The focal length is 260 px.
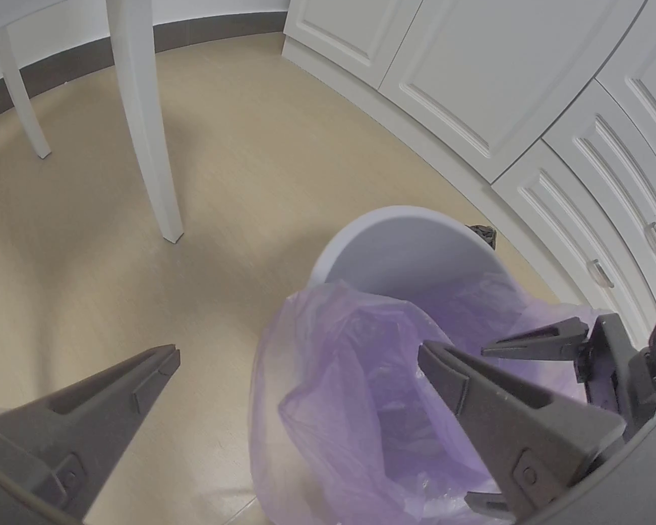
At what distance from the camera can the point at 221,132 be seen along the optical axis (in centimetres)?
49.2

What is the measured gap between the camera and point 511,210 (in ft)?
2.036

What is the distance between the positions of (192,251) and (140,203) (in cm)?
13.4

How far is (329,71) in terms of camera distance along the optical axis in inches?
26.94

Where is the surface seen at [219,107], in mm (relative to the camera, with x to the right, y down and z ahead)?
(-258, -370, 522)

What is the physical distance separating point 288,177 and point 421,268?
1.108 feet

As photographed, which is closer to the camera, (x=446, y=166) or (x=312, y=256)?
(x=312, y=256)

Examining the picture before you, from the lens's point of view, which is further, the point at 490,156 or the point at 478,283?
the point at 490,156

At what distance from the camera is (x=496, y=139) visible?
0.531 metres

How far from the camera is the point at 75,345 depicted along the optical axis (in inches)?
9.99

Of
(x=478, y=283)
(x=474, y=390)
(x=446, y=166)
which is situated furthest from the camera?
(x=446, y=166)

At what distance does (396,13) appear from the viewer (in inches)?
17.92

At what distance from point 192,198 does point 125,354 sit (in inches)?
10.78

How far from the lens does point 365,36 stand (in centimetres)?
53.7

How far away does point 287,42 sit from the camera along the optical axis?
26.84 inches

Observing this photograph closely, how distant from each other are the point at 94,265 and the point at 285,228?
32.2cm

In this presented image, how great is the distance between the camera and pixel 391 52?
53.6cm

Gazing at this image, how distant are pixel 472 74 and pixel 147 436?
0.879m

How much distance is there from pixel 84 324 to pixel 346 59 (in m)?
0.858

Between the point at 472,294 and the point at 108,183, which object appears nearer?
the point at 472,294

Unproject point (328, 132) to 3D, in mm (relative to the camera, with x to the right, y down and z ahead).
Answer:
(7, -328, 613)

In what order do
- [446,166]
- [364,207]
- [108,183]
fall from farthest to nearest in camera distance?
[446,166] > [364,207] > [108,183]

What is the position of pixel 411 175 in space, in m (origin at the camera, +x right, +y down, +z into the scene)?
(0.224, -0.222, 0.651)
